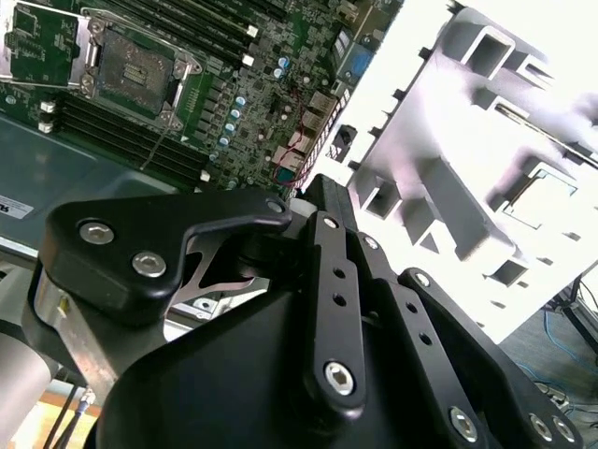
1. What's the distance from my viewpoint to the point at column 150, row 313? (in inches)
I'd say 2.8 inches.
2. What's the distance from my viewpoint to the socket at column 132, row 70? (in inches)
I'd say 12.4 inches.
3. What's the distance from my viewpoint to the point at column 557, row 384? (in inches)
I'd say 71.5 inches.
